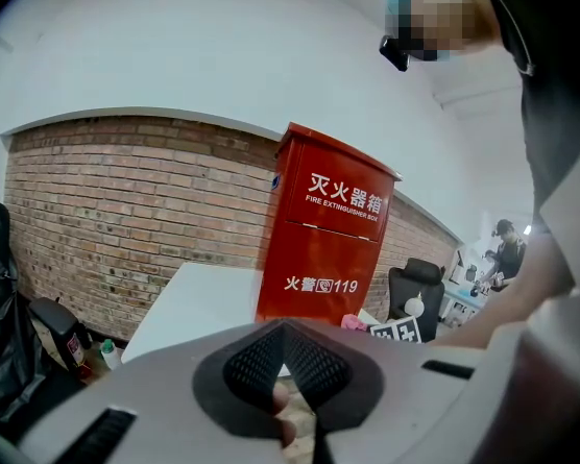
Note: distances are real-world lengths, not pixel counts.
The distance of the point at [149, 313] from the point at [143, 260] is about 498 mm.
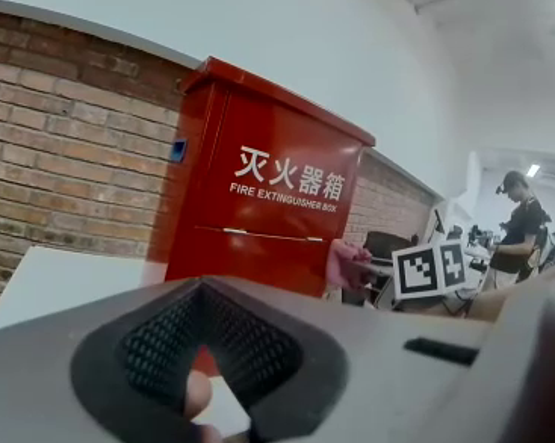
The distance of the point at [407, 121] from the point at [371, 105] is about 560 mm.
